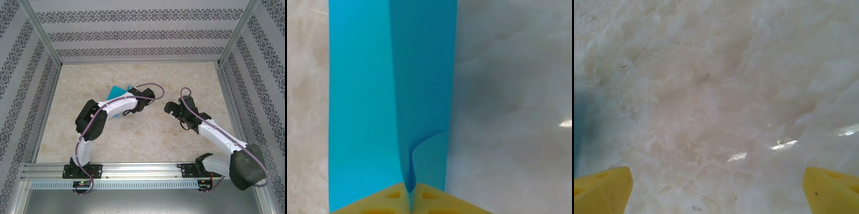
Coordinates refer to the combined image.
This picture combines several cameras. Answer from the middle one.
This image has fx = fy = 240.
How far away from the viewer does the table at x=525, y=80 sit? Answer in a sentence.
From where the picture was taken, the table at x=525, y=80 is about 14.4 cm away.
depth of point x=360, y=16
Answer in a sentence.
Point x=360, y=16 is at a depth of 21.6 cm.
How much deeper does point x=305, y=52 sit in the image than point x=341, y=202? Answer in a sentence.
Relative to the camera, point x=305, y=52 is deeper than point x=341, y=202 by 6.6 cm.
